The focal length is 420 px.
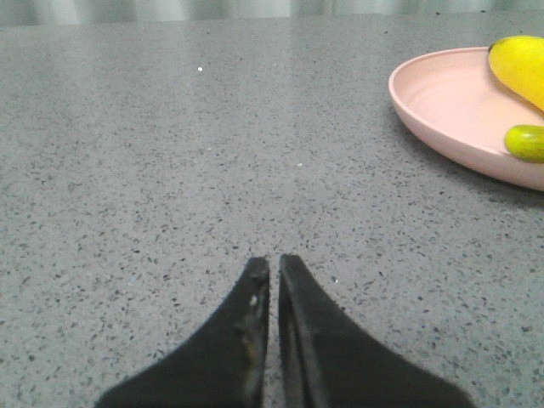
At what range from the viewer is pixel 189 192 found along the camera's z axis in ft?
0.77

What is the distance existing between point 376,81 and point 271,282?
0.31 metres

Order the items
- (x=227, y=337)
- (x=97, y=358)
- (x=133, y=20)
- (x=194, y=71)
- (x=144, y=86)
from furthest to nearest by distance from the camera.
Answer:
(x=133, y=20), (x=194, y=71), (x=144, y=86), (x=97, y=358), (x=227, y=337)

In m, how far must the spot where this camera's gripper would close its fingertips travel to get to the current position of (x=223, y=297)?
0.06

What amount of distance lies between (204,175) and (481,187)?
15.6 centimetres

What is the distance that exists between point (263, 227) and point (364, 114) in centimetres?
15.0

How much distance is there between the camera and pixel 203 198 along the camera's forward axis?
0.751 ft

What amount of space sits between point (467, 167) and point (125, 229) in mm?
193

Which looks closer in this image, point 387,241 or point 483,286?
point 483,286

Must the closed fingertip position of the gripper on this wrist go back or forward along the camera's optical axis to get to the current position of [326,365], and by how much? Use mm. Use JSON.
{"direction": "back", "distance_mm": 54}

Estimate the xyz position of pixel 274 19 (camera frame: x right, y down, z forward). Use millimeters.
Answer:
(2, -232, 583)

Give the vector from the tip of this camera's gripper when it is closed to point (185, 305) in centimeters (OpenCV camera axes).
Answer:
(-3.4, 1.4, 5.2)

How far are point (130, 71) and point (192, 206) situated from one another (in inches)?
9.54

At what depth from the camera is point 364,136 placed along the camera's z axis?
284 mm

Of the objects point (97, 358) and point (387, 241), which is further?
point (387, 241)

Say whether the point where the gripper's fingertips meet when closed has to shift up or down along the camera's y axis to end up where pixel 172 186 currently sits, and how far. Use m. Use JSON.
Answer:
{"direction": "up", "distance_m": 0.033}

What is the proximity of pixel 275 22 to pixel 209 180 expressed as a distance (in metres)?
0.39

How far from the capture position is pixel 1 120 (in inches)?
12.72

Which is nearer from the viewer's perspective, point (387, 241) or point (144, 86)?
point (387, 241)

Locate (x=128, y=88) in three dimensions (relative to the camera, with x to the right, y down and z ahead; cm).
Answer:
(-12.7, -8.7, 37.3)

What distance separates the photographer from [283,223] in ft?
0.69

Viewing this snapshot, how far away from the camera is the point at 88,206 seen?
0.23 meters

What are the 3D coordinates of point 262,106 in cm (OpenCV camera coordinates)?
(-0.8, -6.4, 33.2)

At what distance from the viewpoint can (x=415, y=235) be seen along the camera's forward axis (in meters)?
0.20

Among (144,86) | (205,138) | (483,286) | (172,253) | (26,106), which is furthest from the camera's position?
(144,86)

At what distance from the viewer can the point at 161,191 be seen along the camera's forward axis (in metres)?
0.24

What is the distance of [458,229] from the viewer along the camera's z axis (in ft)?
0.66
